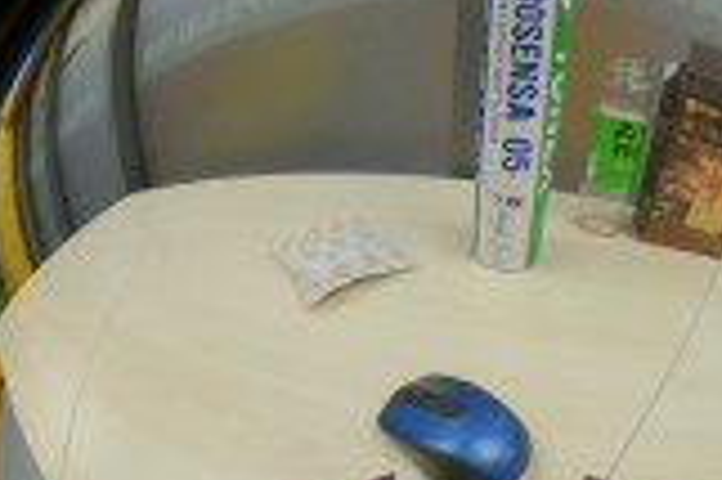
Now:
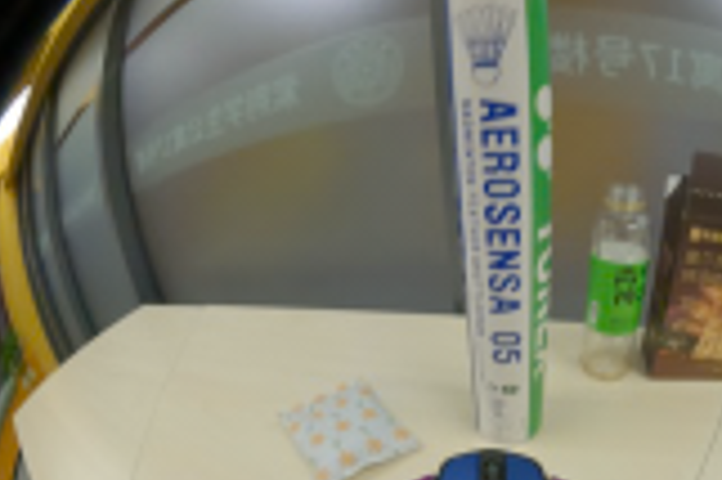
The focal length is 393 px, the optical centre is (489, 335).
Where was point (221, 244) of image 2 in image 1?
[220, 125]
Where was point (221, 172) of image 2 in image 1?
[232, 55]
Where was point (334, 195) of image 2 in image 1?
[342, 71]
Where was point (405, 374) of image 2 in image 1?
[401, 217]
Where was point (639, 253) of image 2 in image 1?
[638, 115]
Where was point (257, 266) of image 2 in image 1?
[253, 144]
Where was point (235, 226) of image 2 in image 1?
[237, 106]
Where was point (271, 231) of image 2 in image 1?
[273, 107]
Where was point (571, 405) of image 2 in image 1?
[566, 250]
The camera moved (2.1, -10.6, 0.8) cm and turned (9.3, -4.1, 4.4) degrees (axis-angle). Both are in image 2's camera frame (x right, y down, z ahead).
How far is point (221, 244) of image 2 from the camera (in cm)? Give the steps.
In image 1: (220, 125)
Lens distortion: too large to triangulate
Depth: about 69.4 cm
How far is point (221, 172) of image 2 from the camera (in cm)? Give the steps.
In image 1: (232, 55)
Lens distortion: too large to triangulate
Depth: about 59.2 cm
